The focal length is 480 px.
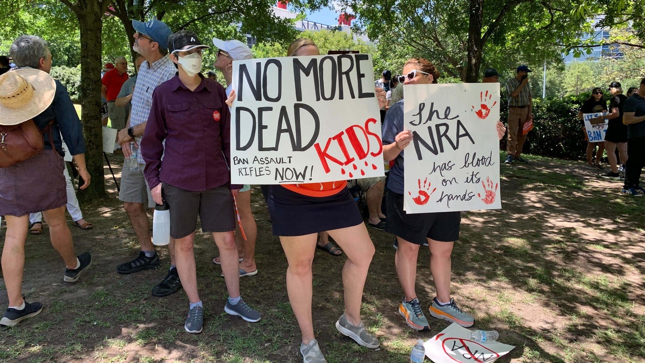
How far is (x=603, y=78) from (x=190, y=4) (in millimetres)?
30124

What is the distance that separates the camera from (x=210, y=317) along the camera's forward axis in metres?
3.40

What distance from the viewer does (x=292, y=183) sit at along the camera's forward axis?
259 cm

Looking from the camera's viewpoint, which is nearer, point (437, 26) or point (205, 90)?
point (205, 90)

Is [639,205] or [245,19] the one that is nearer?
[639,205]

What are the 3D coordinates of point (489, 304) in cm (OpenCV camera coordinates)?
(130, 96, 373)

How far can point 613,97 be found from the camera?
8.88 metres

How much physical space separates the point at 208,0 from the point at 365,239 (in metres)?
9.43

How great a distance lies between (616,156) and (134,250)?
9637 millimetres

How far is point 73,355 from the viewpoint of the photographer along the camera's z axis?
2.90 m

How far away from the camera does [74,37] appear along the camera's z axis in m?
15.8

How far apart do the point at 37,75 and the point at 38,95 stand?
6.6 inches

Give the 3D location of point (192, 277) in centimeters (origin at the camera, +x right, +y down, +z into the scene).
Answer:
(-88, 65, 323)

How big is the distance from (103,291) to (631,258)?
16.4 feet

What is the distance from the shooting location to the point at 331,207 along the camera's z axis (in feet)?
8.87

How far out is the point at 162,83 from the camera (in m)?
3.22

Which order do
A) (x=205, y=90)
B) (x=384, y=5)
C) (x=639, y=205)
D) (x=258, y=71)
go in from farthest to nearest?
1. (x=384, y=5)
2. (x=639, y=205)
3. (x=205, y=90)
4. (x=258, y=71)

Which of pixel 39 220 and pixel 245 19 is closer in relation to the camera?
pixel 39 220

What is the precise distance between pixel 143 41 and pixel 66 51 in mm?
34296

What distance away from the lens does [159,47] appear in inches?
142

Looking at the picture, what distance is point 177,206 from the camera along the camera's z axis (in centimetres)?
307

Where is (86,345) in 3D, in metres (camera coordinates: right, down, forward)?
(-1.49, 1.03, 3.01)

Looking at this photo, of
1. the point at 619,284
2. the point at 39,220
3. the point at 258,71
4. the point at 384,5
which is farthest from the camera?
the point at 384,5
